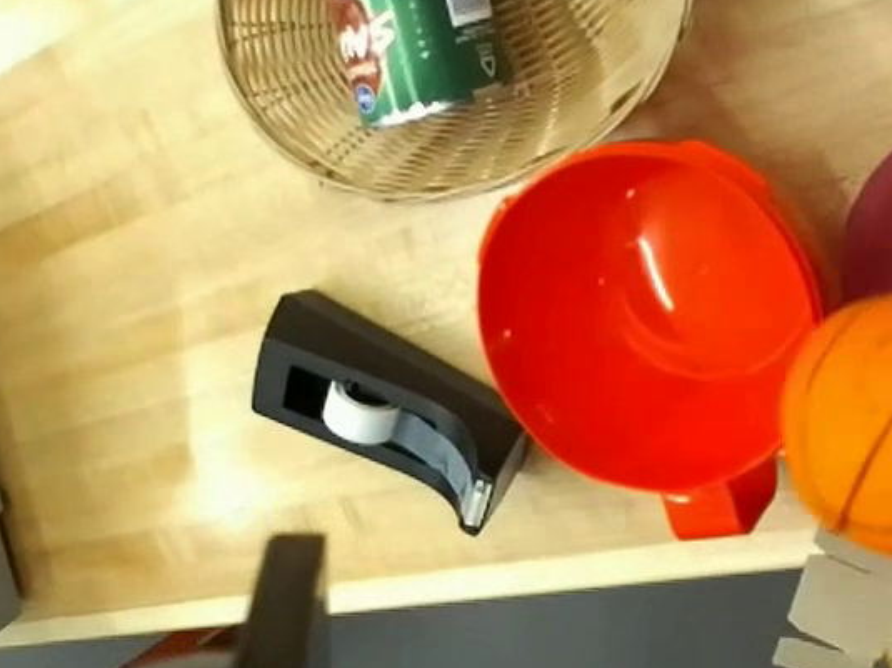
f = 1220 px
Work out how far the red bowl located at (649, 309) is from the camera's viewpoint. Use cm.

53.9

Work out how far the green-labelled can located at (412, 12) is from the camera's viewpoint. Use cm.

47.5

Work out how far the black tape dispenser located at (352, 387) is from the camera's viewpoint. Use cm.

60.1

